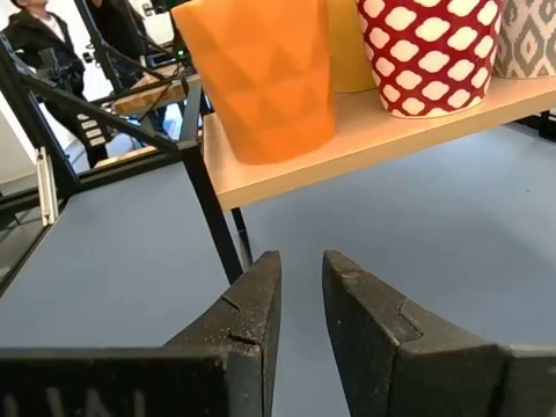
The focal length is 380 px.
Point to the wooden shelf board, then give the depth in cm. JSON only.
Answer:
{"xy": [370, 146], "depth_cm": 21.8}

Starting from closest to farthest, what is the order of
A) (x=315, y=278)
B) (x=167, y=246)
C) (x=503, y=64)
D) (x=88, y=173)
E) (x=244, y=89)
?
(x=244, y=89) < (x=503, y=64) < (x=315, y=278) < (x=167, y=246) < (x=88, y=173)

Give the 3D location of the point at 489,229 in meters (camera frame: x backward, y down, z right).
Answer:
(-0.333, 0.019, 0.187)

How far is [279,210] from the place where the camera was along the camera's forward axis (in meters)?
0.44

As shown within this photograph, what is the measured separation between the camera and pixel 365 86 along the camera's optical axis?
0.31 m

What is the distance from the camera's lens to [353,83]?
0.31m

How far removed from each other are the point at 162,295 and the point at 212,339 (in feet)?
1.06

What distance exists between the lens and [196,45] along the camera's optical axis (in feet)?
0.63

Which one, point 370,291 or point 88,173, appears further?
point 88,173

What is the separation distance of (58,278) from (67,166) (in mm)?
281

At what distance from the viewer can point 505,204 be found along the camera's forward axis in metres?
0.36

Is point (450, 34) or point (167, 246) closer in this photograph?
point (450, 34)

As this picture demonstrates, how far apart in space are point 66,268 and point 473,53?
1.498 feet

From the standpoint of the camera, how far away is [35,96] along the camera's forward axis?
0.60m

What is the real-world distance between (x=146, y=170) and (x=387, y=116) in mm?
519

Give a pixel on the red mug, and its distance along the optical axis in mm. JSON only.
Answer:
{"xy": [429, 52], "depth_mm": 209}

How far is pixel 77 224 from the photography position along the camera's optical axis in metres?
0.54

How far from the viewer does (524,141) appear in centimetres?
44.6

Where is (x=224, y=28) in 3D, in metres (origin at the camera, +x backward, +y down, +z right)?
(-0.180, -0.086, -0.026)
